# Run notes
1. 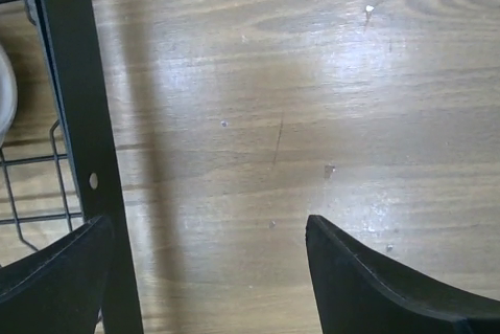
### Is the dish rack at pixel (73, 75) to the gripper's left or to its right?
left

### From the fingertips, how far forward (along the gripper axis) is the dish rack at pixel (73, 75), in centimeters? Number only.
7.4

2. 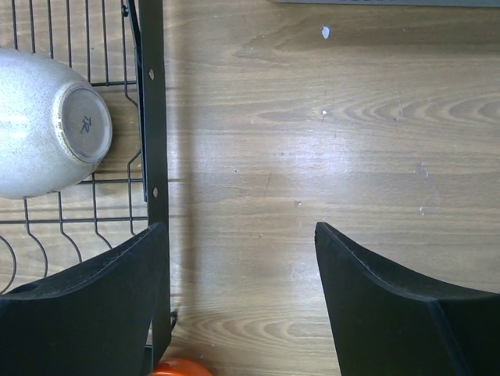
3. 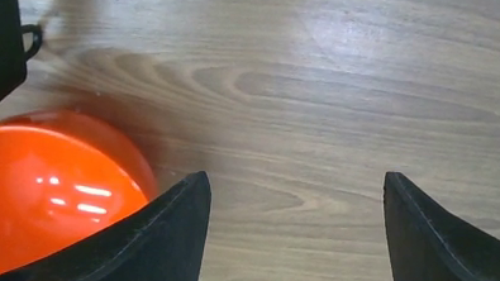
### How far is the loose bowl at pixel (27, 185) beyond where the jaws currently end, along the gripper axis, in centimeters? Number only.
6.8

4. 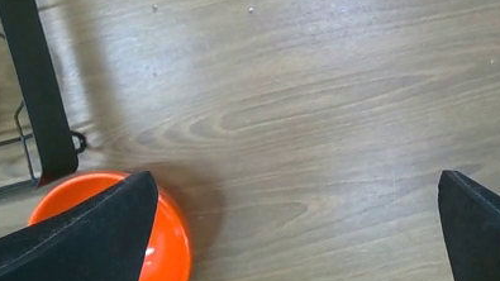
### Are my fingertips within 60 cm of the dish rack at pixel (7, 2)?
Yes.

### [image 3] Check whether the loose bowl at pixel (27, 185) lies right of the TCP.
No.

